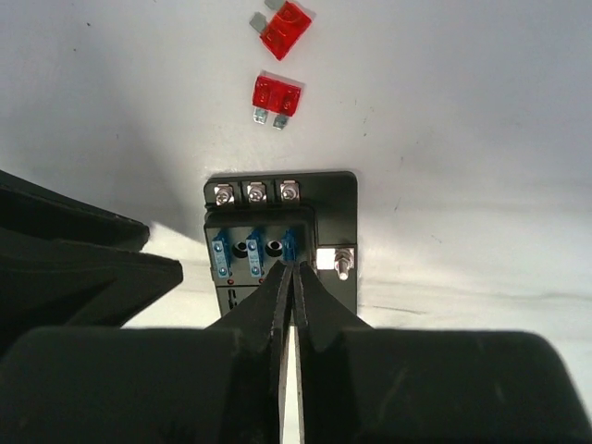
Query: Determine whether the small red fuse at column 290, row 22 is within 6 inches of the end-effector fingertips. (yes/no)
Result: yes
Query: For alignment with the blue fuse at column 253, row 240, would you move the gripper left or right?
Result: Pretty sure it's left.
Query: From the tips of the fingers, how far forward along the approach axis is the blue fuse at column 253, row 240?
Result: Around 13 millimetres forward.
